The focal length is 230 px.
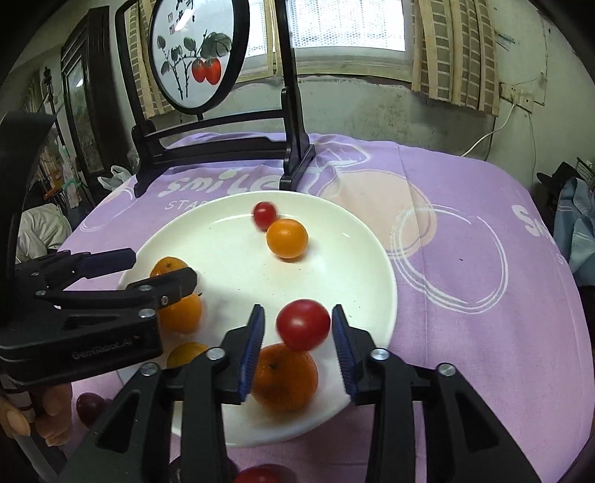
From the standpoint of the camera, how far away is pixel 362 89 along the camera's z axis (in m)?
0.688

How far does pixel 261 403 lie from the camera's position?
115mm

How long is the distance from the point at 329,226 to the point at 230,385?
7.43 inches

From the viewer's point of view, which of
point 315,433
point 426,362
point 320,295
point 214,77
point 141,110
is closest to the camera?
point 315,433

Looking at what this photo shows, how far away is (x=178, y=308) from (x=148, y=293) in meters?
0.068

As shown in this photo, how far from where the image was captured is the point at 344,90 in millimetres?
712

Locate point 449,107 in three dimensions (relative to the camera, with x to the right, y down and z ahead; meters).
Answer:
(0.581, -0.563, 0.606)

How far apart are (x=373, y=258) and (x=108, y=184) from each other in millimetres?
1308

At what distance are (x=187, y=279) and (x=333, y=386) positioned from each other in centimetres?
11.4

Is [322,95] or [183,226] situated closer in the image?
[183,226]

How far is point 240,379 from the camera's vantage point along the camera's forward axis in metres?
0.064

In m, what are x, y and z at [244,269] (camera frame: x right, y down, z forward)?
(-0.052, 0.016, 0.217)

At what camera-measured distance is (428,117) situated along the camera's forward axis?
0.676m

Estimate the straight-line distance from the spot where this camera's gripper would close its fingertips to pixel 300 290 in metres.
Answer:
0.067

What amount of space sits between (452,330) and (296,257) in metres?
0.158

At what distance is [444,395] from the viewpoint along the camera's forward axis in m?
0.046

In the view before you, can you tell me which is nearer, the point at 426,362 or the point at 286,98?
the point at 426,362

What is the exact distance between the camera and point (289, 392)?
0.109 meters

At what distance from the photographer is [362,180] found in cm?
29.7

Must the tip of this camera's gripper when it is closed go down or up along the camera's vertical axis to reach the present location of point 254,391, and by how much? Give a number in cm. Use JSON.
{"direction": "down", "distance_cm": 4.4}

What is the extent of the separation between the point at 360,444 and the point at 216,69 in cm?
42.8

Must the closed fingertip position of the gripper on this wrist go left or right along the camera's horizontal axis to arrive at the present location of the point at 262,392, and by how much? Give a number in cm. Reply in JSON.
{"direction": "left", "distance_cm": 2.2}

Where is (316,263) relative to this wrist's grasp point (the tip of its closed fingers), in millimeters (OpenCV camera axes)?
(15, -27, 85)

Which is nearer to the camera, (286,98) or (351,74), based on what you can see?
(286,98)

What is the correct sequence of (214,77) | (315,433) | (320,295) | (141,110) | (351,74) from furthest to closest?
1. (351,74)
2. (141,110)
3. (214,77)
4. (320,295)
5. (315,433)

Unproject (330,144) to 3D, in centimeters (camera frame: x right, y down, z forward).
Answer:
(6.0, -20.8, 40.0)

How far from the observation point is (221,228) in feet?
0.832
